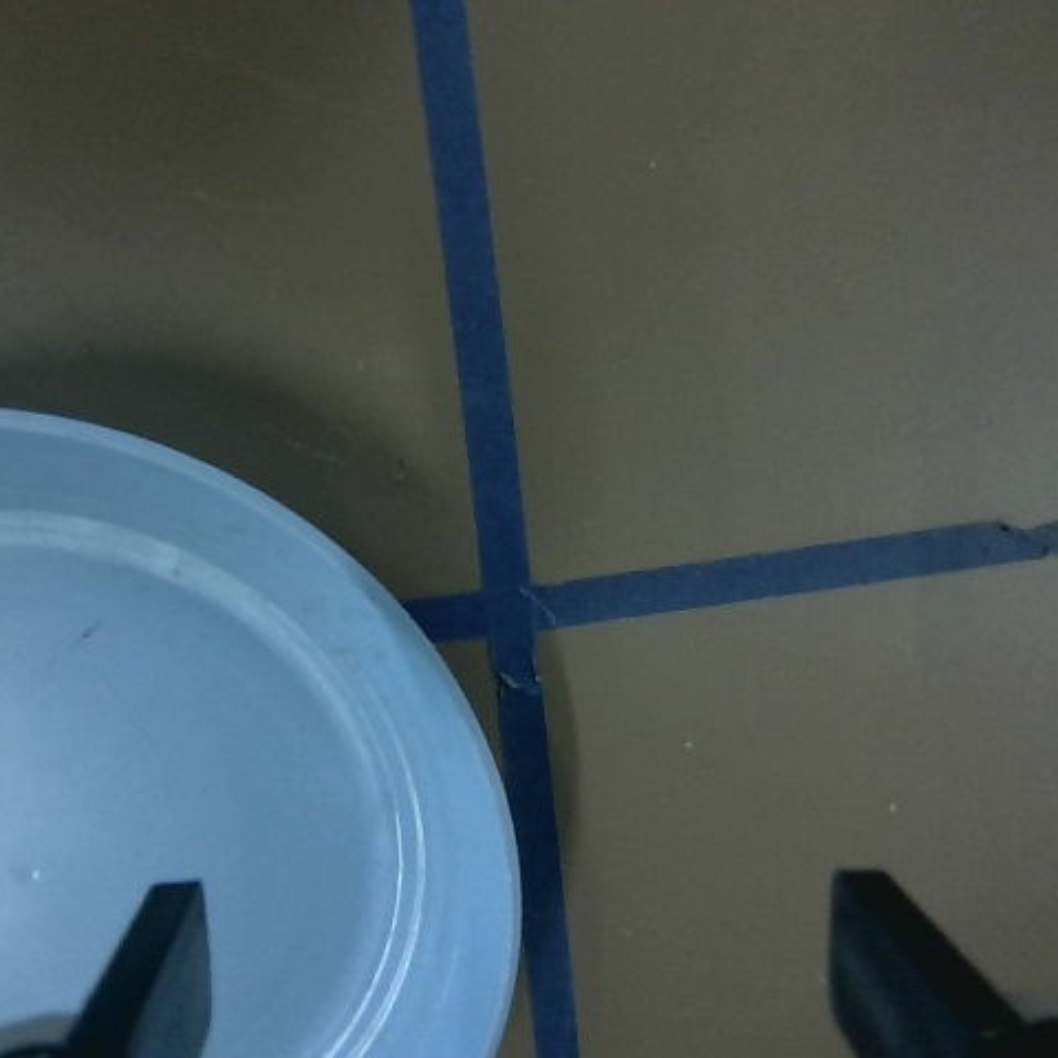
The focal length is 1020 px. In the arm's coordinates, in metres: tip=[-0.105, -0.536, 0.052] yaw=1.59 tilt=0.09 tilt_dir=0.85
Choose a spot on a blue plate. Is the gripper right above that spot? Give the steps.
Blue plate: pixel (51, 673)
Going straight down, the gripper lands at: (491, 816)
Gap right in the image ~ -0.085 m
Gap up in the image ~ 0.025 m
Image right, in the arm's axes = (cos(yaw), sin(yaw)) = (cos(1.59), sin(1.59)) = (-0.019, 1.000)
Image up, in the arm's axes = (-sin(yaw), cos(yaw)) = (-1.000, -0.019)
Move = gap right * image right + gap up * image up = -0.085 * (-0.019, 1.000) + 0.025 * (-1.000, -0.019) = (-0.023, -0.085) m
Goal = tip + move = (-0.105, -0.536) + (-0.023, -0.085) = (-0.128, -0.621) m
Distance to move = sqrt((-0.023)**2 + (-0.085)**2) = 0.088 m
Lined up (within 0.02 m)? 0.088 >= 0.02, so no
